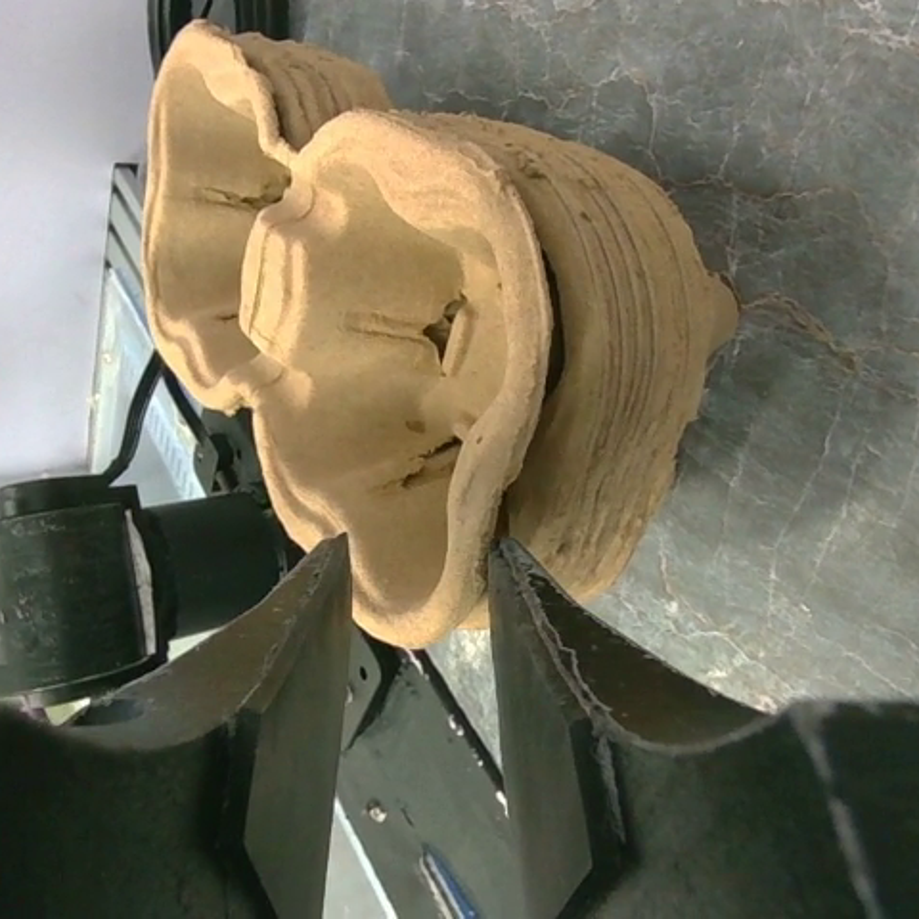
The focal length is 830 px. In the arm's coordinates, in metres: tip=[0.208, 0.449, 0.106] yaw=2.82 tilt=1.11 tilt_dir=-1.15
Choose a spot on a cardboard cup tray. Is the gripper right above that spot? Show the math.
Cardboard cup tray: pixel (385, 383)
Spot straight below the gripper: (459, 547)
Error right in the image ≈ -0.071 m
Error up in the image ≈ 0.026 m
Image right, in the arm's axes = (cos(yaw), sin(yaw)) = (cos(2.82), sin(2.82)) = (-0.949, 0.316)
Image up, in the arm's axes = (-sin(yaw), cos(yaw)) = (-0.316, -0.949)
Move = error right × image right + error up × image up = -0.071 × (-0.949, 0.316) + 0.026 × (-0.316, -0.949) = (0.059, -0.047) m
New position = tip + move = (0.208, 0.449) + (0.059, -0.047) = (0.267, 0.402) m
Length of the move = √(0.059² + (-0.047)²) = 0.075 m
Lined up (within 0.02 m)? 0.075 ≥ 0.02, so no
